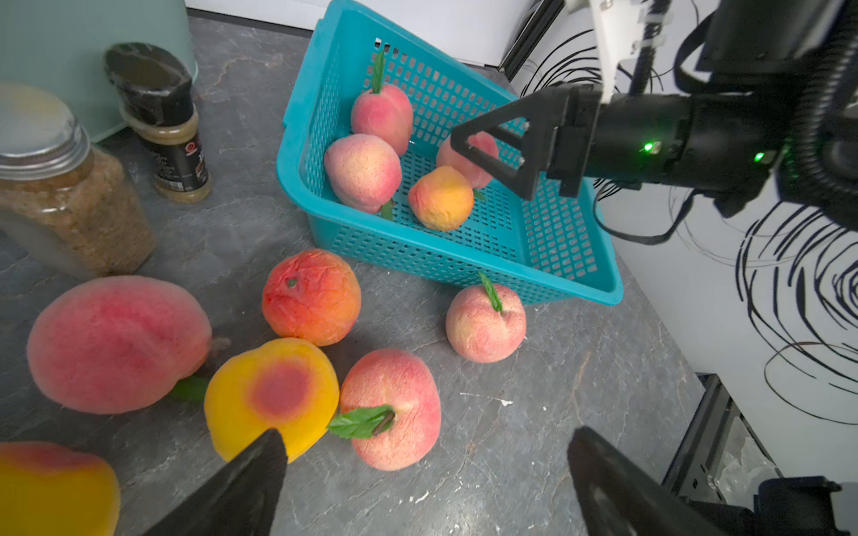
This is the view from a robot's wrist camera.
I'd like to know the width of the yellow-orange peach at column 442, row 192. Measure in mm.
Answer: ~66 millimeters.
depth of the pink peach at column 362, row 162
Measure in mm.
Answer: ~275 millimeters.
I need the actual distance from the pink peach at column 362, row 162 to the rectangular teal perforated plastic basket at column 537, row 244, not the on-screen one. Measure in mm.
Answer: ~268 millimeters.
